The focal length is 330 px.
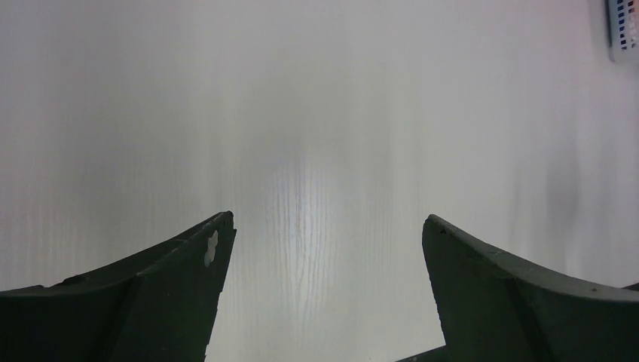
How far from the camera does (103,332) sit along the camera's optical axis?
0.065m

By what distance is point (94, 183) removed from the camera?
213mm

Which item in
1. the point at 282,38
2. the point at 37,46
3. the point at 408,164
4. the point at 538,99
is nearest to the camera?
the point at 37,46

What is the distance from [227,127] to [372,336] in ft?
0.769

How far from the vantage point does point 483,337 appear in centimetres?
9.0

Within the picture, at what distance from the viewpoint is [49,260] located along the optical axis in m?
0.201

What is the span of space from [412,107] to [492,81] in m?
0.137

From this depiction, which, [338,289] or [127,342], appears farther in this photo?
[338,289]

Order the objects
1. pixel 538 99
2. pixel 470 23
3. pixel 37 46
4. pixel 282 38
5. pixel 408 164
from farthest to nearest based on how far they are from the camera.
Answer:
1. pixel 538 99
2. pixel 470 23
3. pixel 408 164
4. pixel 282 38
5. pixel 37 46

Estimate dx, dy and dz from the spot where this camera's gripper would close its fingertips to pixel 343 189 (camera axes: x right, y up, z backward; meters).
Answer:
(0.017, 0.011, -0.149)

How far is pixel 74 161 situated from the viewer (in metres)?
0.209

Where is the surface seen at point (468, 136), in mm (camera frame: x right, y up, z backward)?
(166, 51, -375)

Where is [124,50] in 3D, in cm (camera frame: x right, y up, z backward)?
(-13.8, 9.0, -22.2)

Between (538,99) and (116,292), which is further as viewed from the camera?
(538,99)

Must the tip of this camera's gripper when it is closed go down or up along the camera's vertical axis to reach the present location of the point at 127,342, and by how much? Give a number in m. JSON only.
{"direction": "down", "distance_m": 0.017}

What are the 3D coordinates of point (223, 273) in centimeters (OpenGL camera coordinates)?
(-4.4, -4.0, -14.0)

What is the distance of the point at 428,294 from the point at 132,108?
0.321 meters

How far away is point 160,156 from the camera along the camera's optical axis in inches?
9.12

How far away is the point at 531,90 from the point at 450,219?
0.742 ft

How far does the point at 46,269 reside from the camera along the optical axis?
0.201 metres

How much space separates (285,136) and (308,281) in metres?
0.126

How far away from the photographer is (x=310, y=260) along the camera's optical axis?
28.3cm

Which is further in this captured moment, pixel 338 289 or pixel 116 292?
pixel 338 289

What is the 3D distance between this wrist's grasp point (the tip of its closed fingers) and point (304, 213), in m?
0.133

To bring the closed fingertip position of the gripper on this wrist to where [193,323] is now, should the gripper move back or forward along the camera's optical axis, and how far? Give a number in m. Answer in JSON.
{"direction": "back", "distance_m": 0.042}

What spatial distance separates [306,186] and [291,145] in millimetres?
37

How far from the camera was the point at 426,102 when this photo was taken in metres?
0.346
